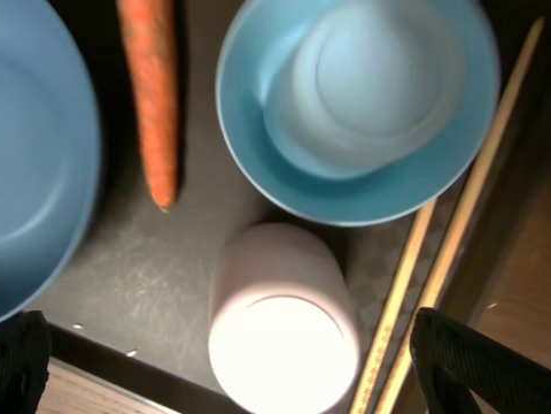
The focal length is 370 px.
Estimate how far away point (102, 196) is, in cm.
21.9
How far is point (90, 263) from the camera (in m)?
0.230
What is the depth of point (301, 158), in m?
0.202
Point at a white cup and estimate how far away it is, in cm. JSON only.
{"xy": [285, 345], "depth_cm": 13.6}
